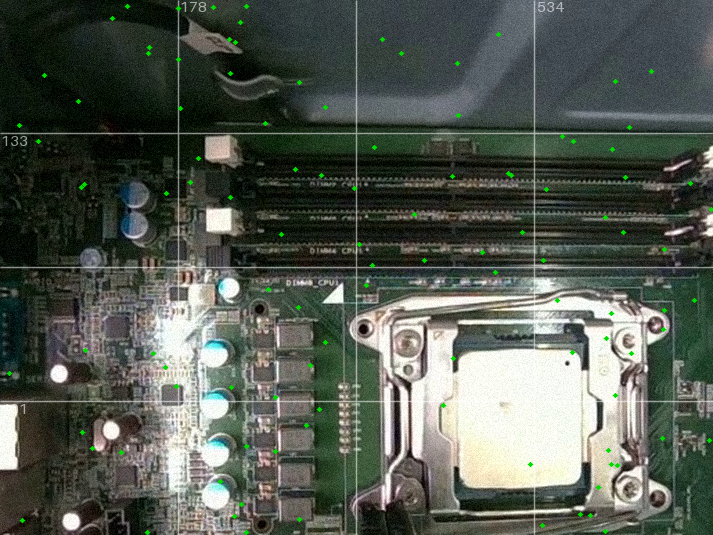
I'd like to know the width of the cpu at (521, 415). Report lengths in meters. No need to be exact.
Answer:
0.04 m
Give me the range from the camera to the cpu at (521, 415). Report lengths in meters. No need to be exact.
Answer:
0.17 m
